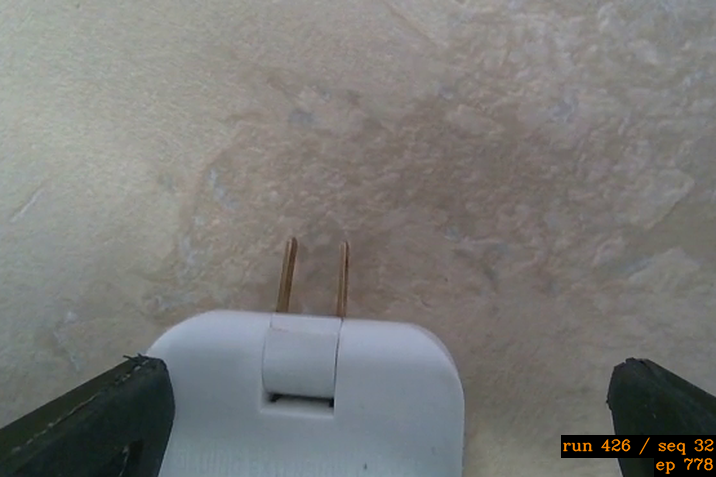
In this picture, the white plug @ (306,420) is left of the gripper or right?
Left
